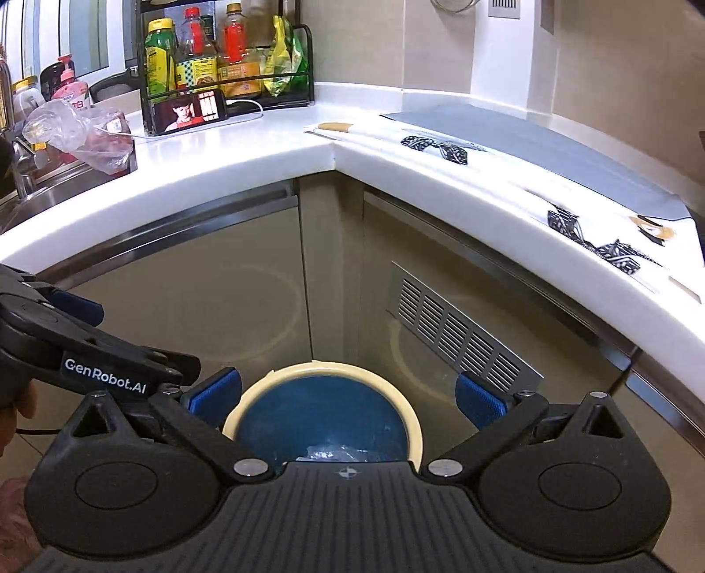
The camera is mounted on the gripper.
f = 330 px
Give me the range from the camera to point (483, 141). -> Relative to the camera, point (483, 141) sits at a depth of 16.0 inches.
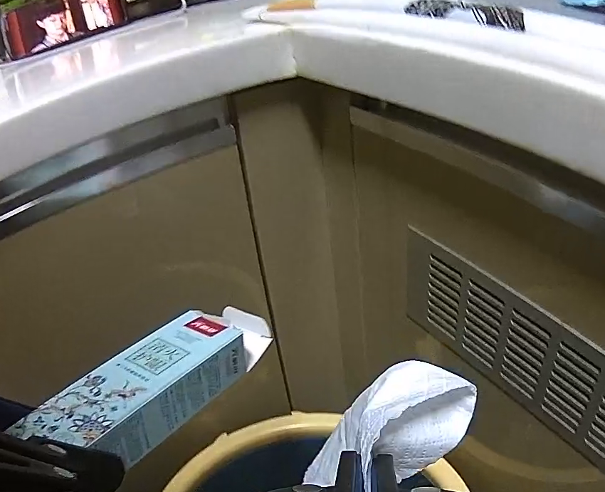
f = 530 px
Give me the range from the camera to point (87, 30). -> Relative to the camera, point (87, 30) sits at a depth of 24.9 inches.
